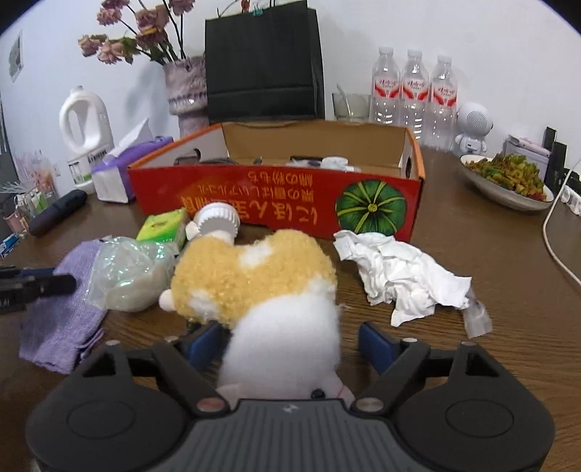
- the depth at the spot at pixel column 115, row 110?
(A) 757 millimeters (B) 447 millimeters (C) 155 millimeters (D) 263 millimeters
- A
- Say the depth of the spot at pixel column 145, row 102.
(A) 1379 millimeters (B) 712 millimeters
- B
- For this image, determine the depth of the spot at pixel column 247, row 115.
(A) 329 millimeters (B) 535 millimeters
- B
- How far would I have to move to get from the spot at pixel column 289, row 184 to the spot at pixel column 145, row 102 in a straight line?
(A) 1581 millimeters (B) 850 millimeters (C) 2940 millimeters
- B
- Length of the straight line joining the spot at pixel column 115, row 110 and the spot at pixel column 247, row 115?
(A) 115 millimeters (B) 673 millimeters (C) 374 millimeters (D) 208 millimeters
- B
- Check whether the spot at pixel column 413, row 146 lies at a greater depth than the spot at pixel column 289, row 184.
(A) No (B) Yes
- B
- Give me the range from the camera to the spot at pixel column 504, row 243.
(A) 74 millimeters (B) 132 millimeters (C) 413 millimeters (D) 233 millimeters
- D
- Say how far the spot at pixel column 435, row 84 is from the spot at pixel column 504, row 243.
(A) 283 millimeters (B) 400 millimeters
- B
